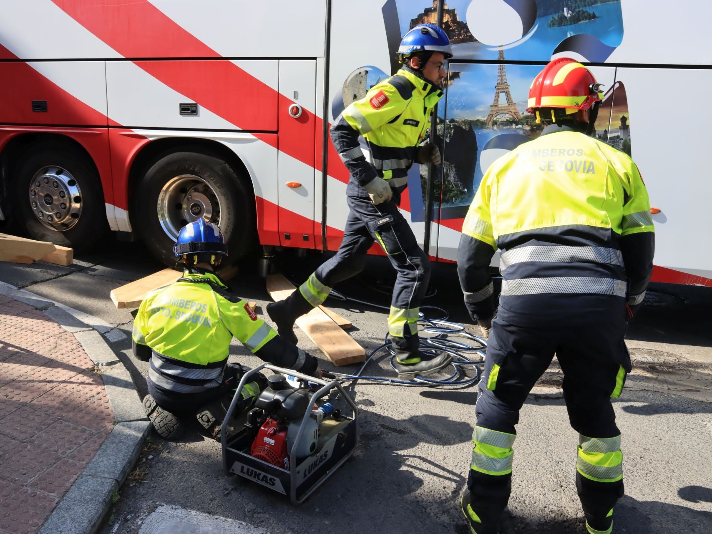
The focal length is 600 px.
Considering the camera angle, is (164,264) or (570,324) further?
(164,264)

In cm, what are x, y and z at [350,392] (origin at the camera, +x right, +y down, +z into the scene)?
(-3, 84, 400)

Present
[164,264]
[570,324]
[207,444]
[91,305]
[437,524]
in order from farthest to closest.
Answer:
[164,264], [91,305], [207,444], [437,524], [570,324]

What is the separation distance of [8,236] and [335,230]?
3.60 metres

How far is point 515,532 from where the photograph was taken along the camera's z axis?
2726mm

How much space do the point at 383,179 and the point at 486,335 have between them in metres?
1.55

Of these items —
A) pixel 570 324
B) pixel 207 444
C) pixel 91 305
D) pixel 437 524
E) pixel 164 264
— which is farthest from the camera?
pixel 164 264

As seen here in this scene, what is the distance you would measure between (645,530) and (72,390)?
322 cm

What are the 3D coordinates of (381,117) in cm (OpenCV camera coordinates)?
(17, -100, 402)

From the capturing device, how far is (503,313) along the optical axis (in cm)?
246

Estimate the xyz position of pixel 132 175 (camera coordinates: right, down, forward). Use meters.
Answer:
(-2.24, -0.91, 5.96)

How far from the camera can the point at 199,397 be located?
3204mm

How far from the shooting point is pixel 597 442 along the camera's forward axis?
2.47 m

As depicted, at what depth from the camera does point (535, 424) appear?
3.67 metres

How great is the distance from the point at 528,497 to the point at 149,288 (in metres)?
3.81

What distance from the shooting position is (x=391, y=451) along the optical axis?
333cm

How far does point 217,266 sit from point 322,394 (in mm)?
1051

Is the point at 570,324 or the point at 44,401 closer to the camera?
the point at 570,324

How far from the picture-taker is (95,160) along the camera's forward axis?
5920 mm

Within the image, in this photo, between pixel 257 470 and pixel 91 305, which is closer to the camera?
pixel 257 470

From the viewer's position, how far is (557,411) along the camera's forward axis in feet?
12.6

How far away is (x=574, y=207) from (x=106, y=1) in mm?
5077

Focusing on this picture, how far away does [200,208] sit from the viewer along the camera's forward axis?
588cm
